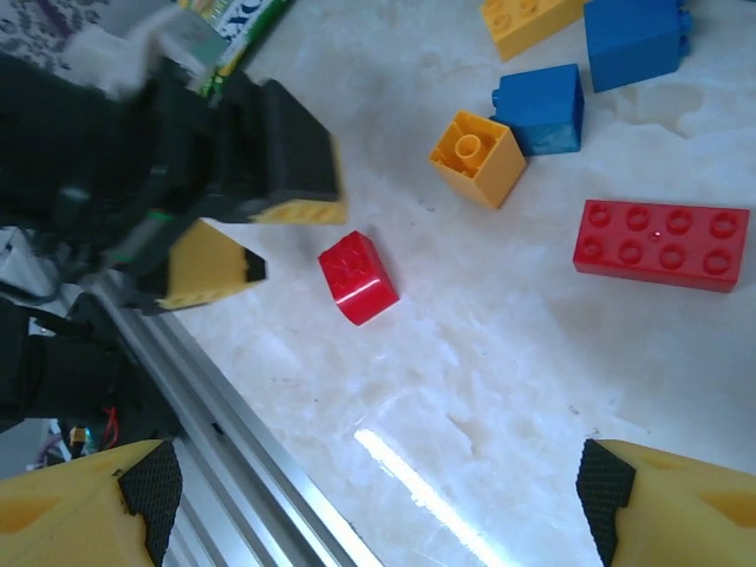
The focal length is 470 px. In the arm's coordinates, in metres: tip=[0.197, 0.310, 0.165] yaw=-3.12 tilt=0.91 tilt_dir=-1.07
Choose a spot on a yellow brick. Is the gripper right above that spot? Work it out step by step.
Yellow brick: pixel (476, 156)
Going straight down, the gripper lands at: (543, 451)
Offset right in the picture ≈ -0.008 m
Offset up in the picture ≈ 0.140 m
Picture right, in the arm's axes = (cos(yaw), sin(yaw)) = (cos(-3.12), sin(-3.12)) = (-1.000, -0.022)
Picture up, in the arm's axes = (-sin(yaw), cos(yaw)) = (0.022, -1.000)
Move = offset right × picture right + offset up × picture up = -0.008 × (-1.000, -0.022) + 0.140 × (0.022, -1.000) = (0.011, -0.140) m
Target = tip + move = (0.197, 0.310) + (0.011, -0.140) = (0.208, 0.170) m
Distance to move = √(0.011² + (-0.140)²) = 0.140 m
Lined up (within 0.02 m)? 0.140 ≥ 0.02, so no
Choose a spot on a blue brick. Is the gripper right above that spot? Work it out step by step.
Blue brick: pixel (539, 103)
Going straight down, the gripper lands at: (543, 451)
Offset right in the picture ≈ 0.025 m
Offset up in the picture ≈ 0.165 m
Picture right, in the arm's axes = (cos(yaw), sin(yaw)) = (cos(-3.12), sin(-3.12)) = (-1.000, -0.022)
Picture up, in the arm's axes = (-sin(yaw), cos(yaw)) = (0.022, -1.000)
Move = offset right × picture right + offset up × picture up = 0.025 × (-1.000, -0.022) + 0.165 × (0.022, -1.000) = (-0.021, -0.166) m
Target = tip + move = (0.197, 0.310) + (-0.021, -0.166) = (0.176, 0.144) m
Distance to move = √((-0.021)² + (-0.166)²) = 0.167 m
Lined up (within 0.02 m)? 0.167 ≥ 0.02, so no
